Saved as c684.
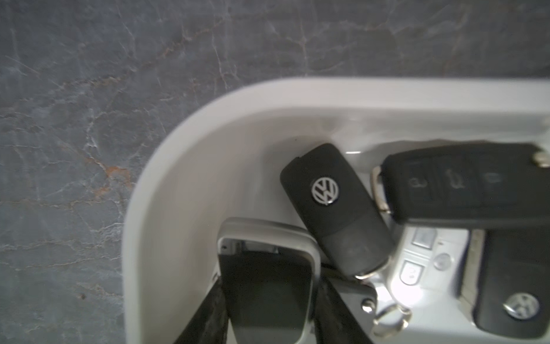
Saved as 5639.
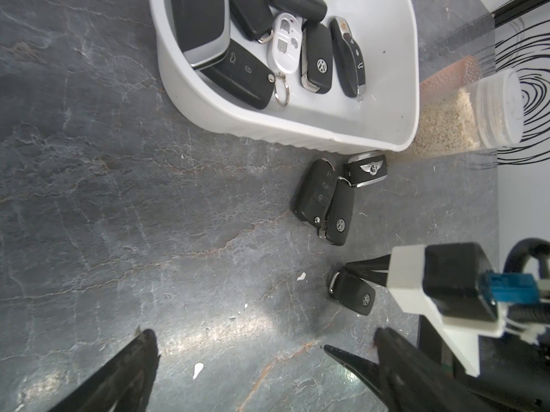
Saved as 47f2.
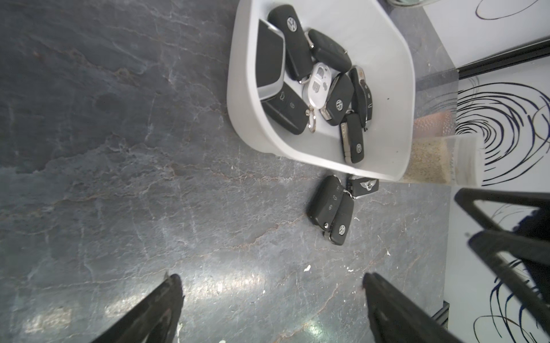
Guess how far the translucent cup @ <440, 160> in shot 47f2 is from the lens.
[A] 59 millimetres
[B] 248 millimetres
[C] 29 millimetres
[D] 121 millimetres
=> B
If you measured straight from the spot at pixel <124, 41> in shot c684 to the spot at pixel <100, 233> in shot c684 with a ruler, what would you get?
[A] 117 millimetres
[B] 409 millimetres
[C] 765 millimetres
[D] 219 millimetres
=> A
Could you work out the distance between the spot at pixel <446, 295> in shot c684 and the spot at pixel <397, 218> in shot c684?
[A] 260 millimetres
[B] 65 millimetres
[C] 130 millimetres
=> B
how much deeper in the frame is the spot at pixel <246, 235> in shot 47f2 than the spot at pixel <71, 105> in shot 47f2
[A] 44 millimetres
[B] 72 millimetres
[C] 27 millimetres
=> B
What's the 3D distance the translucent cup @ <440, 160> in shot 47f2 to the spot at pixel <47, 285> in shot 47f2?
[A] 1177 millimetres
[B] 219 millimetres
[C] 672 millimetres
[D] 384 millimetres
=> D
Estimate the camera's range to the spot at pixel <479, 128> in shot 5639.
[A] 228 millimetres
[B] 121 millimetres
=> A
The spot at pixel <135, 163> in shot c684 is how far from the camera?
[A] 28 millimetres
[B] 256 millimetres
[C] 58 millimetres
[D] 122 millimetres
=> D
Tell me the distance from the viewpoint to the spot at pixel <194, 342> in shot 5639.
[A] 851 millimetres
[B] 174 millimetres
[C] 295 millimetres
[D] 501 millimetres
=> B
